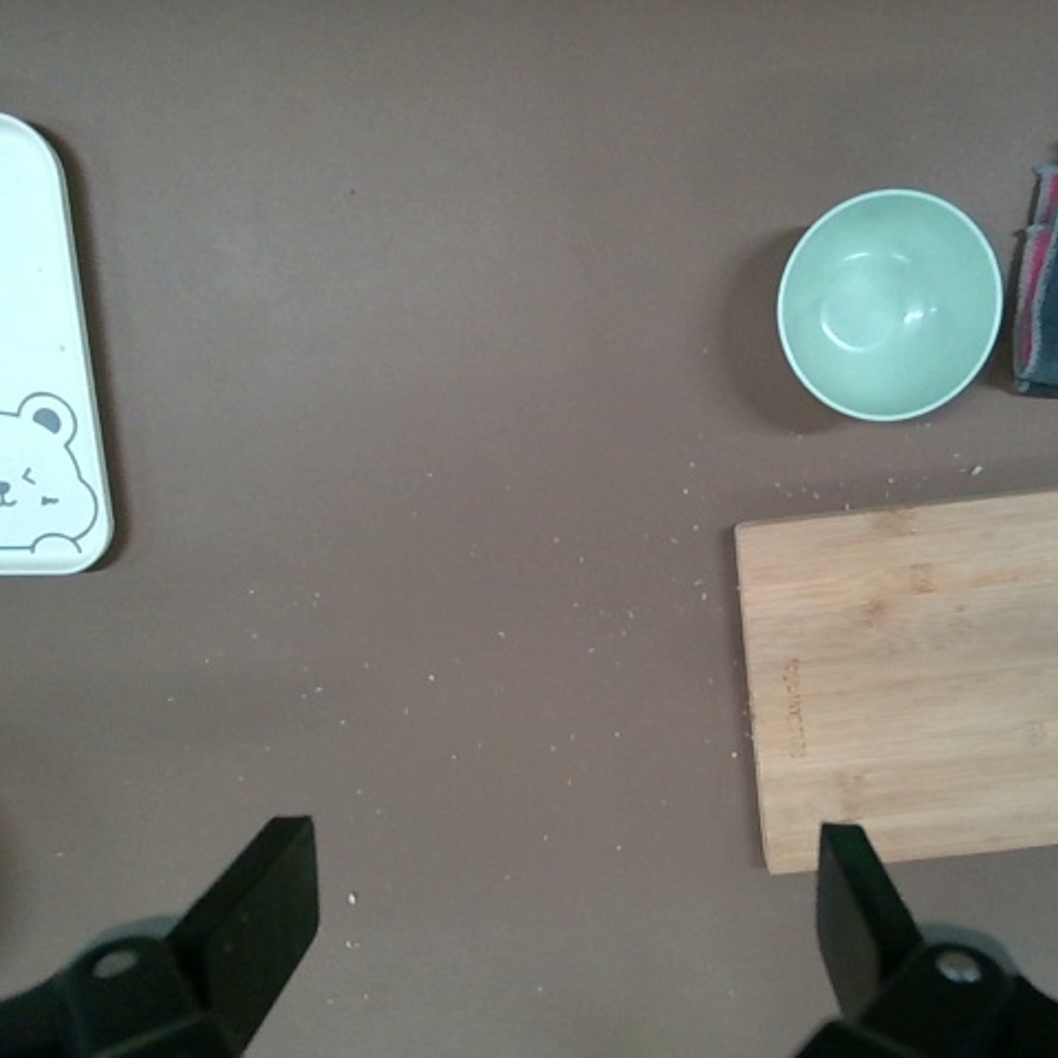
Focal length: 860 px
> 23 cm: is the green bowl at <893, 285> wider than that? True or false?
false
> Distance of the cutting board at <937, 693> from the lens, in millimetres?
That's 536 mm.
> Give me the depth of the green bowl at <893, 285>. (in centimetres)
It's about 48.5 cm away.
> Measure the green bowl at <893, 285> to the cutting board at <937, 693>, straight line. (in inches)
Looks like 9.9 in.
